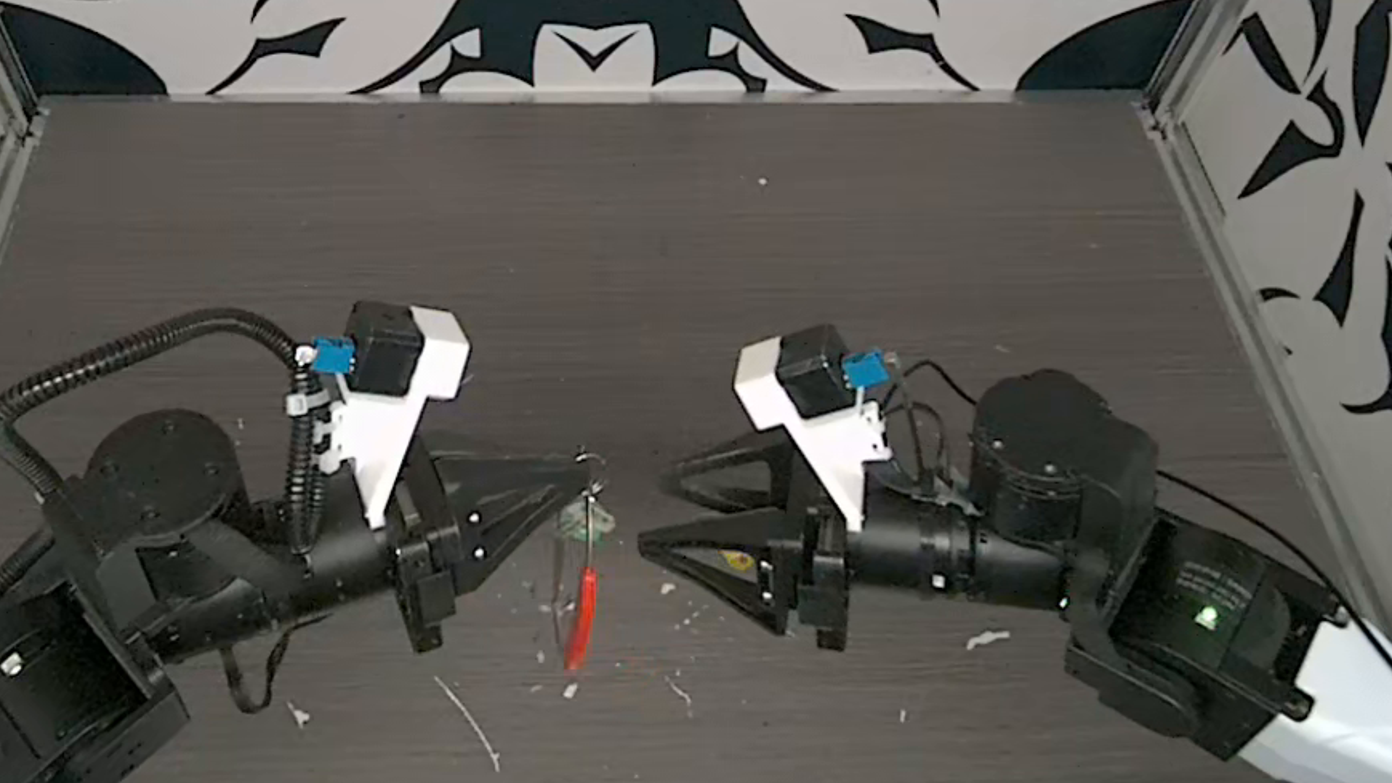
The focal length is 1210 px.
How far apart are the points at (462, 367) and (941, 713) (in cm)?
54.6
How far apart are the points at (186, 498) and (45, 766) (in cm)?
11.4
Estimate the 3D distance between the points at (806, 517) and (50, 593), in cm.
33.4
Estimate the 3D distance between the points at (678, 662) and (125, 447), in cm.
53.2
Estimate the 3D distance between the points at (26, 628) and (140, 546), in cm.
8.6
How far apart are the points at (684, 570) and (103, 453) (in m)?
0.281
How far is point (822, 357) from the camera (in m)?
0.525
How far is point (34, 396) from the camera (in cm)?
39.6
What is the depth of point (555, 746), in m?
0.852
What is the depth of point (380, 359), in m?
0.500
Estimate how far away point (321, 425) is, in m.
0.509
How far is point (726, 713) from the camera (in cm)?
85.3
